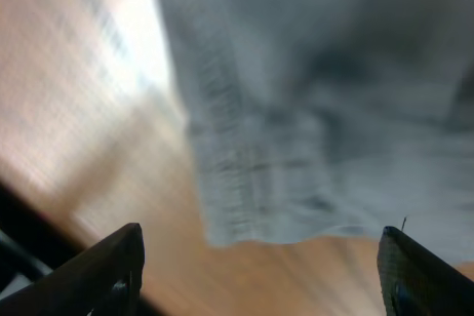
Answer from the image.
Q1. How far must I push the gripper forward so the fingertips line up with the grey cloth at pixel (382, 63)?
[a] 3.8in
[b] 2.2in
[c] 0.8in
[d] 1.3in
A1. [b]

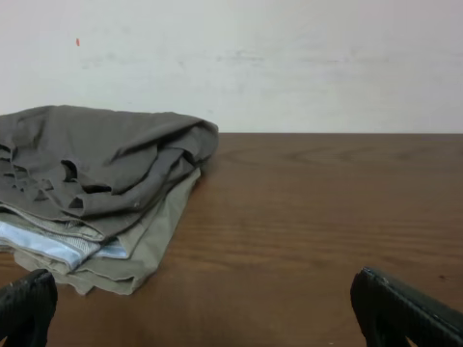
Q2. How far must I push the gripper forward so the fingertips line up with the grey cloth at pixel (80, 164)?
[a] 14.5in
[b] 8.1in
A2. [b]

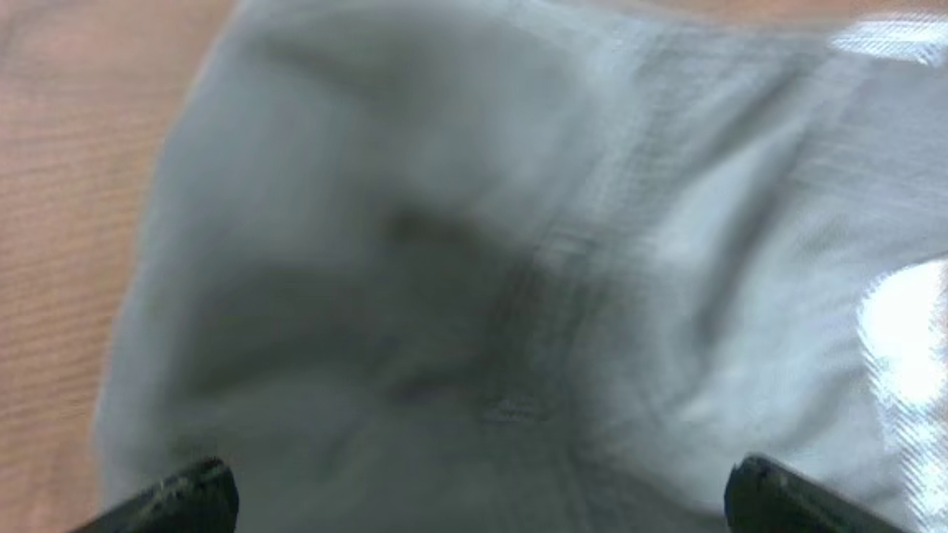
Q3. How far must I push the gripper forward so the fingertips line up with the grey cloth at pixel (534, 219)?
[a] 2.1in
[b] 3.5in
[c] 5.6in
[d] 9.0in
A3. [c]

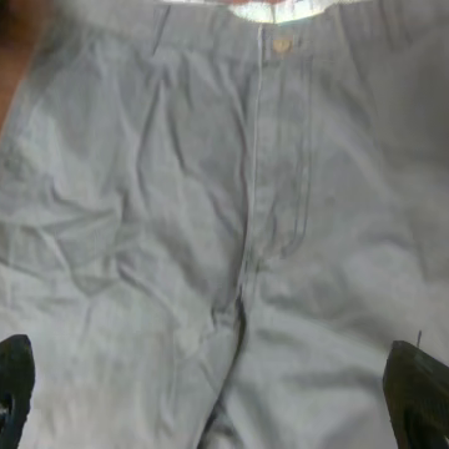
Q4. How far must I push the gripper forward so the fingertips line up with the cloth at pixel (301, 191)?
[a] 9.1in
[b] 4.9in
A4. [a]

